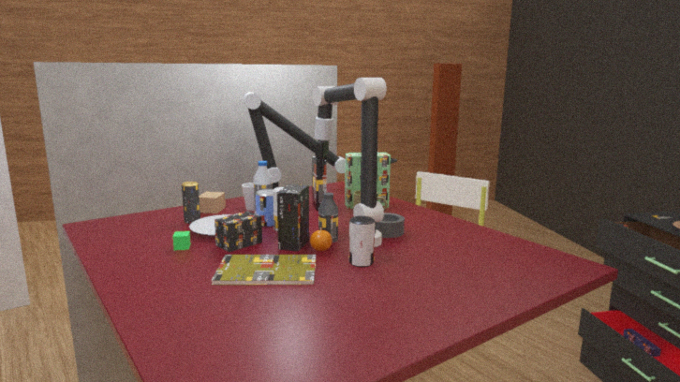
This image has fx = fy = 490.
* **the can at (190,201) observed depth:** 158 centimeters
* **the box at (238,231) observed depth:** 137 centimeters
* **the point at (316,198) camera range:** 175 centimeters
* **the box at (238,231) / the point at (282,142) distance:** 78 centimeters
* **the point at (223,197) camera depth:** 177 centimeters
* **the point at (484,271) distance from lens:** 125 centimeters
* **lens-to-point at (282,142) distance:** 209 centimeters
